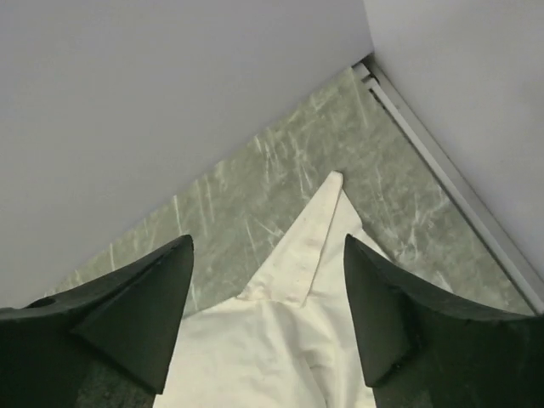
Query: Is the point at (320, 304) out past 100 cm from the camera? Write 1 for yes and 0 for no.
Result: 0
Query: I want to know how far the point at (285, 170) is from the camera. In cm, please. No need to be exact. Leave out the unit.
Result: 47
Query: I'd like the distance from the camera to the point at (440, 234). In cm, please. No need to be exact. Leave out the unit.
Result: 39
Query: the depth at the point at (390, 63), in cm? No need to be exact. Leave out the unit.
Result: 41
